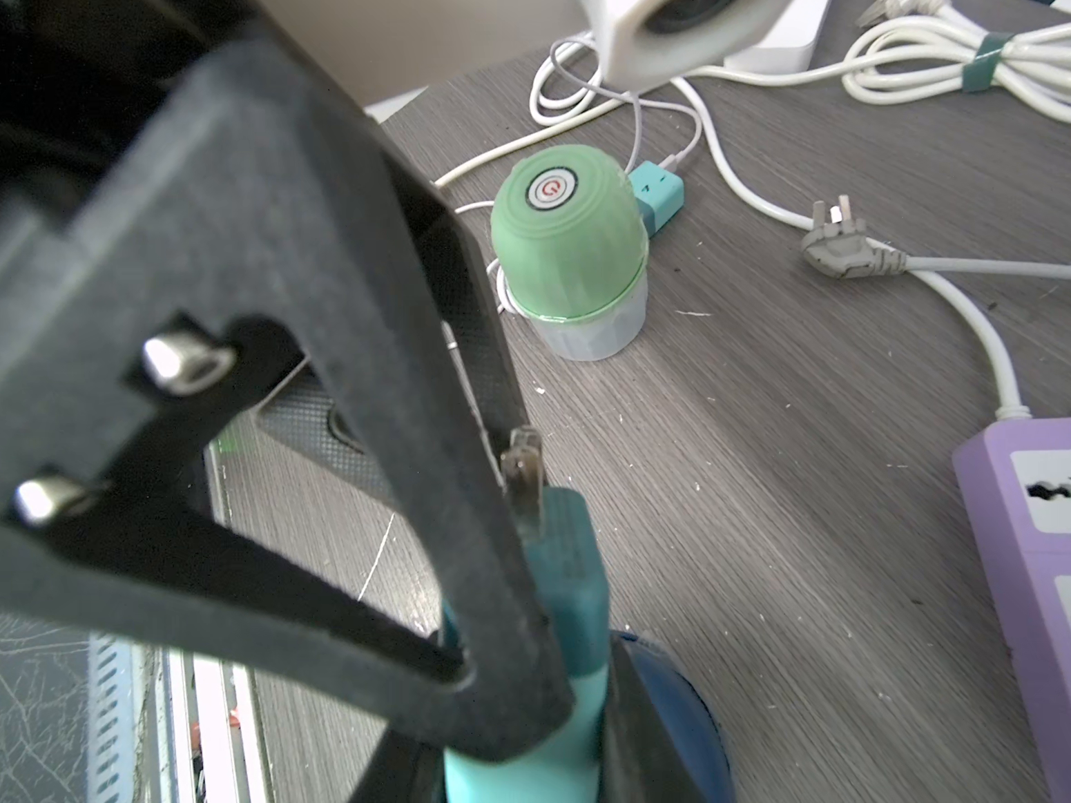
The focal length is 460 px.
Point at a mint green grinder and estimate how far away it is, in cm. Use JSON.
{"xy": [568, 241], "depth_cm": 23.1}
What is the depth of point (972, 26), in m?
0.311
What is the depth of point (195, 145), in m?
0.044
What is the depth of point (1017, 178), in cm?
28.8
